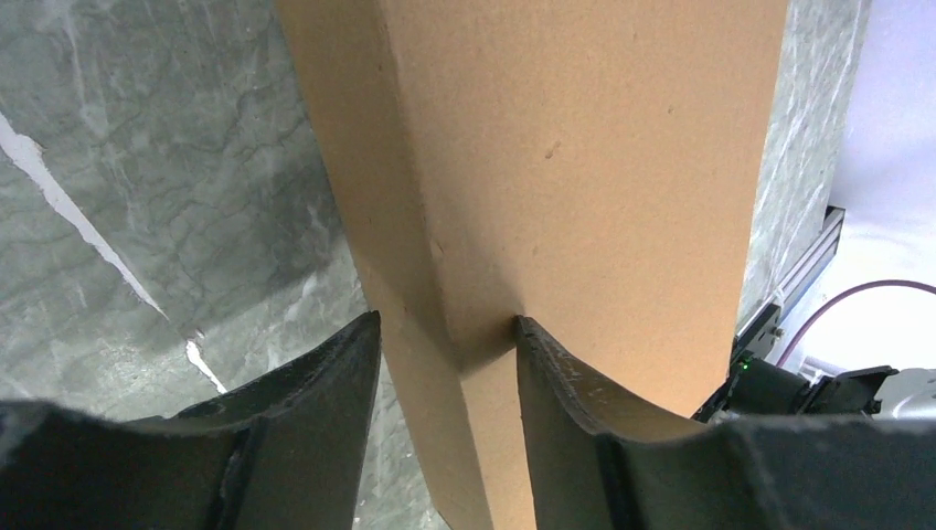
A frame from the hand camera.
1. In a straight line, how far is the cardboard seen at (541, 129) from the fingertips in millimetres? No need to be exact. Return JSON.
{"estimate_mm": 64}
